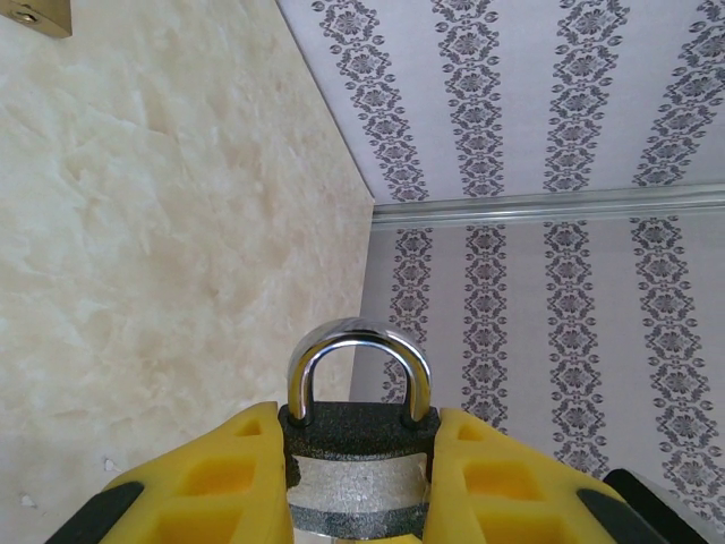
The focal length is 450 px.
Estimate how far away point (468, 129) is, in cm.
66.4
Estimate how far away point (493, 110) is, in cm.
62.4
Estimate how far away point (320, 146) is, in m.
0.611
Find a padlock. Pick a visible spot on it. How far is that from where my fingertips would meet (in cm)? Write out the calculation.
Where the fingertips would meet: pixel (358, 438), depth ≈ 9.4 cm
Padlock: pixel (358, 458), depth ≈ 8.2 cm
Ahead = object depth - fingertip depth = 8.2 - 9.4 = -1.2 cm
Right of the fingertips ≈ 0.0 cm
Down from the fingertips ≈ 0.0 cm
Straight-line distance = √(ahead² + right² + down²) = √((-1.2)² + 0.0² + 0.0²) = 1.2 cm
